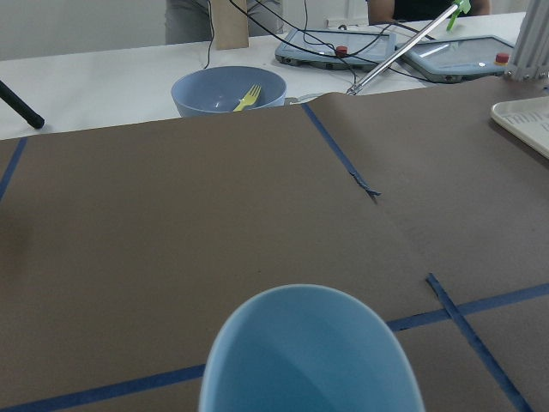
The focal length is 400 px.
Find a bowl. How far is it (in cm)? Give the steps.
Pixel: (210, 90)
Endpoints: (172, 96), (285, 81)
Size in pixels = √((285 − 172)² + (96 − 81)²) = 114 px
Actual size ≈ 19.7 cm
Depth = focal length × actual size / size in pixels = 400 × 19.7 / 114 = 69.1 cm
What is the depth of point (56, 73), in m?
0.985
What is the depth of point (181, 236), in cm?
39.1
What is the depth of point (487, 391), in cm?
27.2
